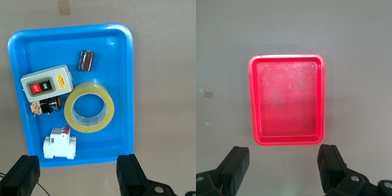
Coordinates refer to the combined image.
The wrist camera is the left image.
Question: To grasp the tape seen at (111, 109), what opening width is needed?
Answer: About 11.0 cm.

Question: i need the depth for the tray seen at (115, 54)
Answer: It's roughly 40.7 cm from the lens.

Question: how far is it the tray seen at (115, 54) to the tape seen at (111, 109)
Answer: They're about 12.5 cm apart.

Question: Estimate depth: the tape seen at (111, 109).
Answer: It's roughly 39.4 cm from the lens.

